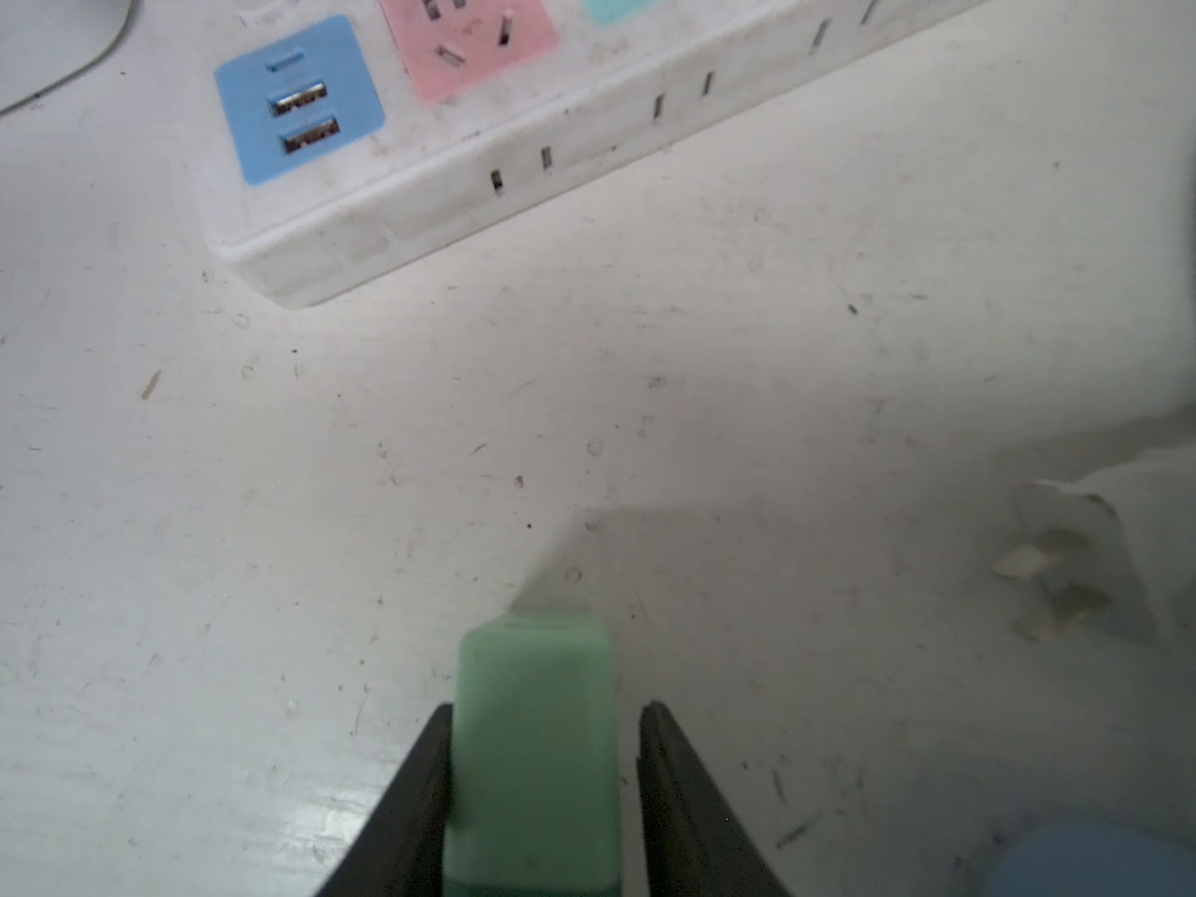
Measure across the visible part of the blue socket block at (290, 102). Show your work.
Physical size ≈ 3.4 cm
Endpoints: (231, 129), (367, 68)
Size in pixels = sqrt((367 - 231)^2 + (129 - 68)^2) = 149 px
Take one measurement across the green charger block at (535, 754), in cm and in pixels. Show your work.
Physical size ≈ 2.5 cm
Endpoints: (451, 754), (617, 754)
Size in pixels = 617 - 451 = 166 px
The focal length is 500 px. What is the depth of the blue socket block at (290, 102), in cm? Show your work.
Depth = focal length * physical size / size in pixels = 500 * 3.4 / 149 = 11.4 cm
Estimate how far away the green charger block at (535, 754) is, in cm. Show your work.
Depth = focal length * physical size / size in pixels = 500 * 2.5 / 166 = 7.5 cm
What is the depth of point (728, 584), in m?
0.115
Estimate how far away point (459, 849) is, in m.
0.073
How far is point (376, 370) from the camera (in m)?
0.133
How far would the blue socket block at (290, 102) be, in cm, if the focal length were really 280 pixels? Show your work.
Depth = focal length * physical size / size in pixels = 280 * 3.4 / 149 = 6.4 cm
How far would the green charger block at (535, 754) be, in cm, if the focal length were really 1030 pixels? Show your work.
Depth = focal length * physical size / size in pixels = 1030 * 2.5 / 166 = 15.5 cm
